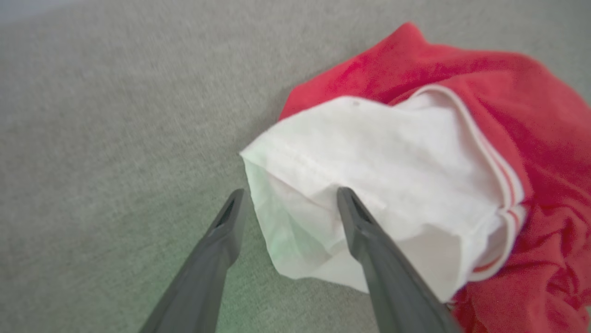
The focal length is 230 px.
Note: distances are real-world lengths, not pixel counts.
Input: Please give distance of point <69, 136> from point <51, 76>.
Output: 4.2 centimeters
Input: How much is the distance from point <56, 198> to point <214, 144>?
Output: 9.8 centimeters
Input: Which is closer to the camera if you compare point <398, 276> and point <108, 245>?
Output: point <398, 276>
Input: If I'm looking through this camera, how far away is point <56, 198>?
Output: 13.2 centimeters
Input: What's the range from the camera to point <214, 144>?
Output: 15.9 centimeters
Input: Let me know the depth of point <51, 76>.
Output: 13.9 centimeters
Input: Taking depth into account, what's the distance between point <398, 276> and point <50, 205>?
Output: 18.8 centimeters
